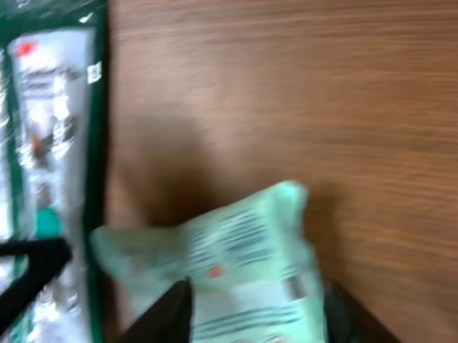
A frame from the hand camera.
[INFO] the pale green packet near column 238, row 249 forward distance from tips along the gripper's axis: 0.06m.
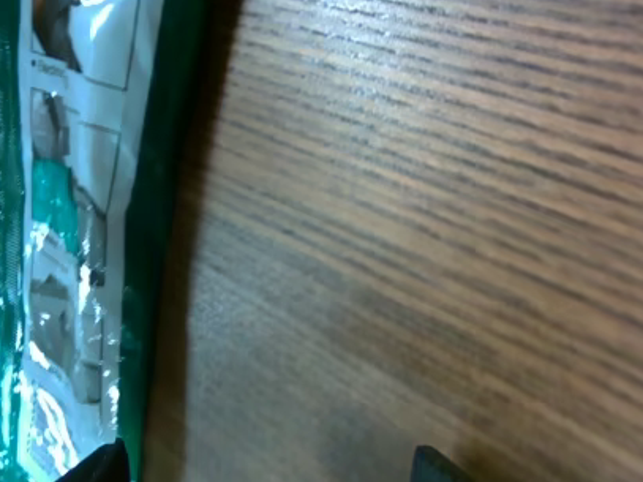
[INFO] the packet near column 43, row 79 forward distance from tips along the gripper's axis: 0.07m.
